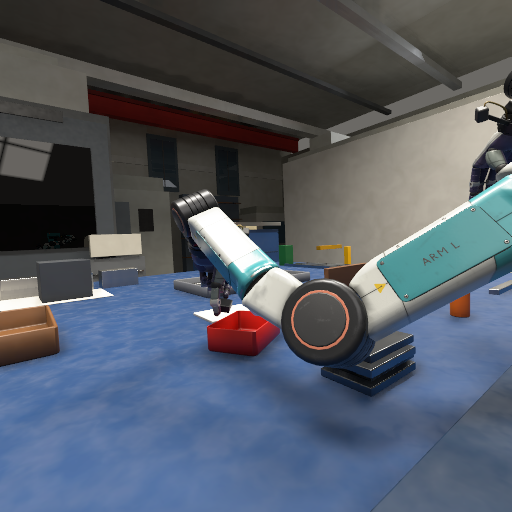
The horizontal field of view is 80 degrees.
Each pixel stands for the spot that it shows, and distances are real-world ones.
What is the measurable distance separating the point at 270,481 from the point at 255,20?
692.9 centimetres

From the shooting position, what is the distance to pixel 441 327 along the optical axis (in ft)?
2.295

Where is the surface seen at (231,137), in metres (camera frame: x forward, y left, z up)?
(9.994, 0.810, 3.920)

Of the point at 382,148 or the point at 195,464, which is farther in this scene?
the point at 382,148

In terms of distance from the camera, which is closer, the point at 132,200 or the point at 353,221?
the point at 353,221

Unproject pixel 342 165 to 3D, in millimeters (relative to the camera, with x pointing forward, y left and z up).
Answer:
(6186, -1771, 1853)

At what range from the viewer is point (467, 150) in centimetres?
445.9

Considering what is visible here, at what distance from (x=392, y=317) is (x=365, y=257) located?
5954mm

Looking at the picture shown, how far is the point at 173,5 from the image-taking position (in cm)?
509.7

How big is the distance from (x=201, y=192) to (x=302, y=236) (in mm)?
6787

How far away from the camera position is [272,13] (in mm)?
5377

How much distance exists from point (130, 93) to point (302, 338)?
24.724 feet

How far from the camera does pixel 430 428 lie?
344mm

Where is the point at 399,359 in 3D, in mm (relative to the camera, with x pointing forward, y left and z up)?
(457, -217, -157)

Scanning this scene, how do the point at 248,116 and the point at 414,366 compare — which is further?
the point at 248,116

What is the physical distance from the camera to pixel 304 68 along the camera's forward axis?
718.5 cm

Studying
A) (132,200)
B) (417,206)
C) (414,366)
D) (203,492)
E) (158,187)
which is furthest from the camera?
(158,187)

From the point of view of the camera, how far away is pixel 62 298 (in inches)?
48.57

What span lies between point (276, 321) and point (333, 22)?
7.075 meters

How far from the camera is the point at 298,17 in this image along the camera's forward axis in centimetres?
550.2

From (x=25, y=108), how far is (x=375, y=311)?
14.782 feet

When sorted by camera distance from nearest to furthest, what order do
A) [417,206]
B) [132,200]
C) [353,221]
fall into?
1. [417,206]
2. [353,221]
3. [132,200]

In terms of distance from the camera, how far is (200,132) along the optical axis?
9.319 meters
